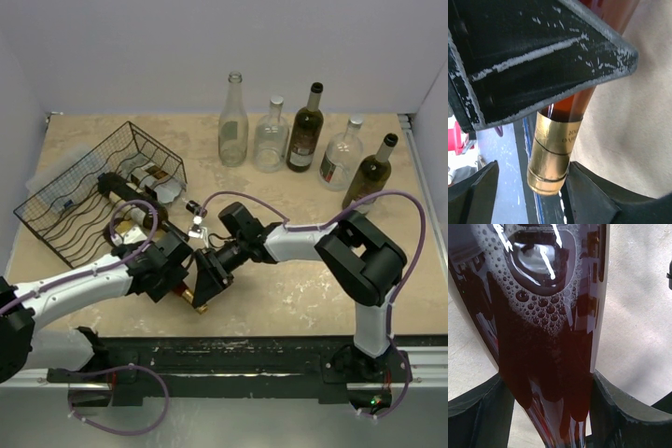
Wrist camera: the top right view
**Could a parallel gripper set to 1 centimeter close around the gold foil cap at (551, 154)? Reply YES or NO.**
NO

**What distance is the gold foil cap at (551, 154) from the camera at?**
The depth is 125 millimeters.

